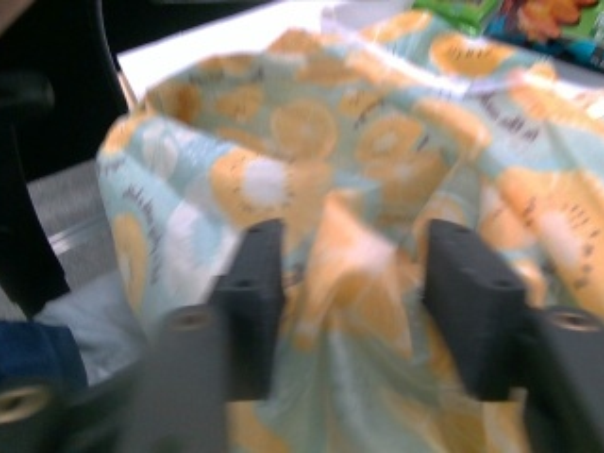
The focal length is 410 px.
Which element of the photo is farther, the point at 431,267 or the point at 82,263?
the point at 82,263

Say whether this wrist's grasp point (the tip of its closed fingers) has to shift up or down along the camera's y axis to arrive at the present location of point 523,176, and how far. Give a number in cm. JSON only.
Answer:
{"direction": "up", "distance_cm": 2.2}

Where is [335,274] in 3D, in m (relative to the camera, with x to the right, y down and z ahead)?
(0.008, 0.011, 0.096)

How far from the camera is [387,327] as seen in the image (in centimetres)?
9.4

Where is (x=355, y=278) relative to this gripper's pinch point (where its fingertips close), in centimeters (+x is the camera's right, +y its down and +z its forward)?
(-0.1, 0.6, -1.7)

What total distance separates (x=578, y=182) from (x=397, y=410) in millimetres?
87

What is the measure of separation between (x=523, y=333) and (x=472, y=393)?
16mm

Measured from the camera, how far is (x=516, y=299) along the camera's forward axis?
0.226 ft

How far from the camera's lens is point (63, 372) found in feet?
1.00

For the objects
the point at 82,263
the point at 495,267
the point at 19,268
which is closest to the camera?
the point at 495,267

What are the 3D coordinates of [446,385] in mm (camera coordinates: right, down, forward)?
(32, 35, 88)

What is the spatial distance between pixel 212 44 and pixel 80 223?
3.964ft

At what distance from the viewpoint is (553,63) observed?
349 millimetres

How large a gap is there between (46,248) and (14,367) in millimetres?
252

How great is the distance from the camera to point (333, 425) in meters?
0.09

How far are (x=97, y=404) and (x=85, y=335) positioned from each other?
13.29 inches

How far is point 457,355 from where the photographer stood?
8.1 centimetres

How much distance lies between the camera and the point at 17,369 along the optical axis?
0.937 feet

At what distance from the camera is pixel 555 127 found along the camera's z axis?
5.18 inches

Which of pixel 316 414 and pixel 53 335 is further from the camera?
pixel 53 335

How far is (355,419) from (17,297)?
553 mm

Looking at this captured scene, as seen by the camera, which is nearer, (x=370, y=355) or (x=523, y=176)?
(x=370, y=355)

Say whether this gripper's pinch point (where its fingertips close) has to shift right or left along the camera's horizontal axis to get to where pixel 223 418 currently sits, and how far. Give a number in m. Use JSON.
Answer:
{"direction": "left", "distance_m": 0.023}

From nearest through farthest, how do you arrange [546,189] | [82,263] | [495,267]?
[495,267], [546,189], [82,263]

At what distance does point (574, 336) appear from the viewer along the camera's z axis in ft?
0.20

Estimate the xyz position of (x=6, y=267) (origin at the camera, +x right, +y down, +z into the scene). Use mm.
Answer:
(-336, 46, 479)

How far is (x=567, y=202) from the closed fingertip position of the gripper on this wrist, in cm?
6.6
